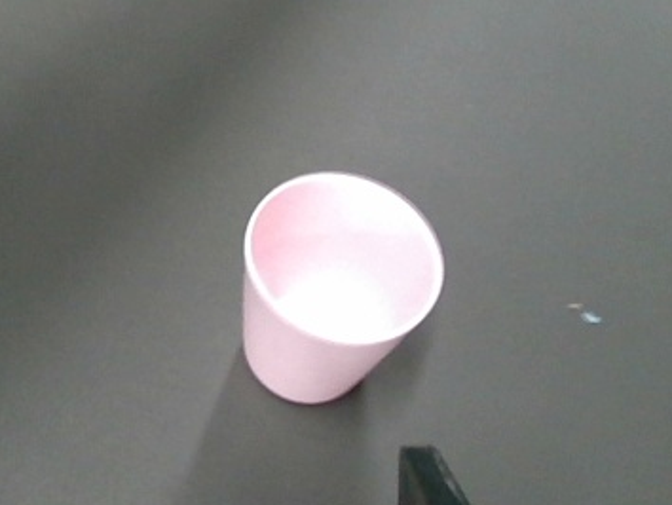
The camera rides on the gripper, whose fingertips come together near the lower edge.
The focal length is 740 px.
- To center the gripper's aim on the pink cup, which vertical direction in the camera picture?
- The answer is up.
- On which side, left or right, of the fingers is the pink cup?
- Looks like right.
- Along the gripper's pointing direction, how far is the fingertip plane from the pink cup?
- About 0.168 m.
